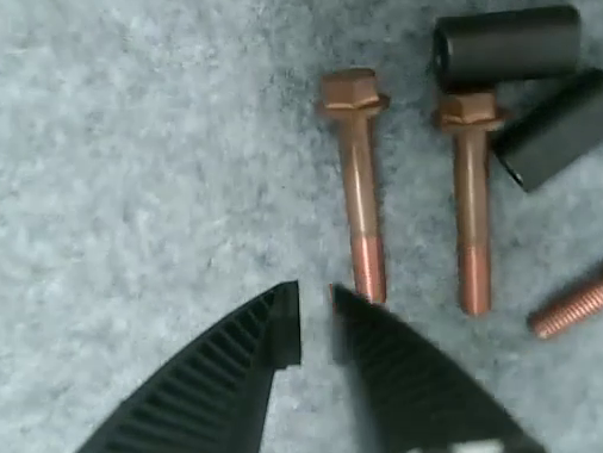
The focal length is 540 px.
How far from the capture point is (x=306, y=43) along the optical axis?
150 millimetres

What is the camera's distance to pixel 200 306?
0.183 m

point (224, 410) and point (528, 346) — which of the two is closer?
point (224, 410)

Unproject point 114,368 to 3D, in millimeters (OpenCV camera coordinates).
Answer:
(-65, 50, 194)

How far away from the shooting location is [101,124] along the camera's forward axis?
16.0cm

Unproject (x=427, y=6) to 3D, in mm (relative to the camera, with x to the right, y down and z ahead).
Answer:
(35, -60, 145)

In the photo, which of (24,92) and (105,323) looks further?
(105,323)

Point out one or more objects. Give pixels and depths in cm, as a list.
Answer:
- bolt [356, 202]: 15.6 cm

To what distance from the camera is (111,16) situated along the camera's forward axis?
14.9 centimetres

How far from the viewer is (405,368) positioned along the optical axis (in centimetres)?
10.5

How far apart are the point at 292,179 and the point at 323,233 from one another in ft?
0.066

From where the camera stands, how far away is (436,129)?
15.7 cm

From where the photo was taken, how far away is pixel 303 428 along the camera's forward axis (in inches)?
7.99

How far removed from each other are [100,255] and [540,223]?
5.54 inches

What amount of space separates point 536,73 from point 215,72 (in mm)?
87

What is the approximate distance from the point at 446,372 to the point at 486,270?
2.82 inches

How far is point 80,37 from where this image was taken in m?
0.152

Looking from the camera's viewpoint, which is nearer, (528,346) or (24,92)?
(24,92)
